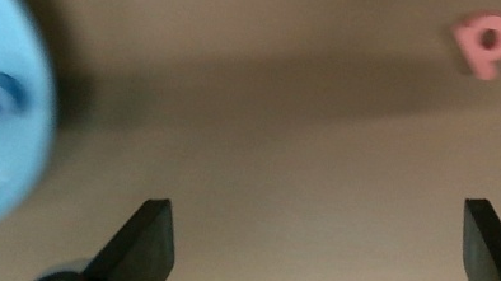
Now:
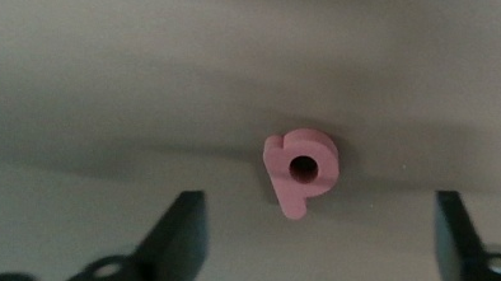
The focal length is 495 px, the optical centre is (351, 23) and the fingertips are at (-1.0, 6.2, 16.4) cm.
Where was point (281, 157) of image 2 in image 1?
[471, 30]
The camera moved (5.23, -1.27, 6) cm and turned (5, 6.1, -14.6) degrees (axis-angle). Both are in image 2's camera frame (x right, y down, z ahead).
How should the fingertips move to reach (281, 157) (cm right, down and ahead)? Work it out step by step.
In image 1: (471, 30)
Lens distortion: small
Without the rotation = (471, 30) rotated by (-5, -6.1, 14.6) degrees = (407, 96)
Shift in x = 407 - 281 = 126 px
Pixels from centre = 407 - 351 = 56 px
Depth = (focal length × move right - pixels from centre × move ahead) / shift = (495 × 5.23 - 56 × 6) / 126 = (2588.85 - 336) / 126 = 2252.85 / 126 = 17.9 cm
Right of the camera = (x - centre x) × depth / focal length = (281 - 351) × 17.9 / 495 = -2.5 cm
Down from the camera = (y - centre y) × depth / focal length = (157 - 23) × 17.9 / 495 = 4.8 cm
Offset = (right, down, depth) - fingertips = (-2.5, 4.8, 17.9) - (-1.0, 6.2, 16.4) = (-1.5, -1.4, 1.5) cm
Between the fingers? no
